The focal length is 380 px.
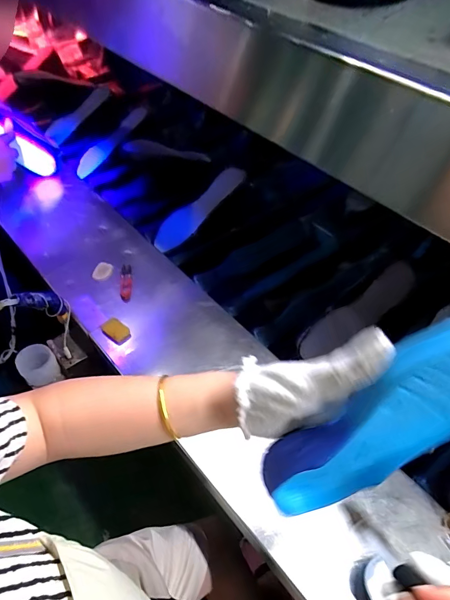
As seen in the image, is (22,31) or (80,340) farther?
(22,31)

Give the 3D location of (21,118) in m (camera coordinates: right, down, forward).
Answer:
(-0.533, -0.449, 1.061)

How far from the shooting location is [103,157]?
1149 millimetres

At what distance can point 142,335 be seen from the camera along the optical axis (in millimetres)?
705

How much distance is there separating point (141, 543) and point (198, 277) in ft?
1.855

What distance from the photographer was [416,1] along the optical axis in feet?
1.809

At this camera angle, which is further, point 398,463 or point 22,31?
point 22,31

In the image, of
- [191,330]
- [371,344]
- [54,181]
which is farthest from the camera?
[54,181]

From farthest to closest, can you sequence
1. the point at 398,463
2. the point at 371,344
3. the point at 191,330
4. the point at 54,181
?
the point at 54,181, the point at 191,330, the point at 398,463, the point at 371,344

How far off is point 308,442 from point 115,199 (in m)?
0.954

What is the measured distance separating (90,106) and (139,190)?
1.271ft

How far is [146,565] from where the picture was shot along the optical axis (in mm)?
506

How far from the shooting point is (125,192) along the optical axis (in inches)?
43.37

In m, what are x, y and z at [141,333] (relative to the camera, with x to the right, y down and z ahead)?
(-0.159, 0.070, 0.707)

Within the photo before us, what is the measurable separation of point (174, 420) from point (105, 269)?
0.569m

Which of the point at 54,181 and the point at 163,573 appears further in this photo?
the point at 54,181

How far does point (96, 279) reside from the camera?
807 millimetres

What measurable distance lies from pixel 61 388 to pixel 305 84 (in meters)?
0.386

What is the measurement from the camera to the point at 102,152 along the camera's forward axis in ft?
3.806

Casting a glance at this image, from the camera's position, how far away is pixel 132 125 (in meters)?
1.225

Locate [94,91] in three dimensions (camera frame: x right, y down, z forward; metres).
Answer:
(-0.410, -0.611, 1.302)

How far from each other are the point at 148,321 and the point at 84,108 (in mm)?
882

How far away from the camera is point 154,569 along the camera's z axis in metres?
0.508
